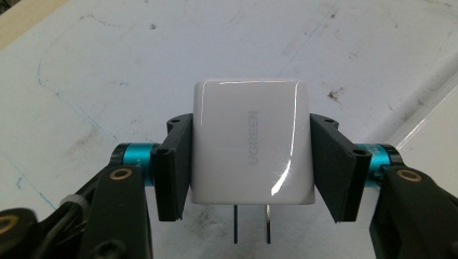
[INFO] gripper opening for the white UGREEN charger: 4.7 cm
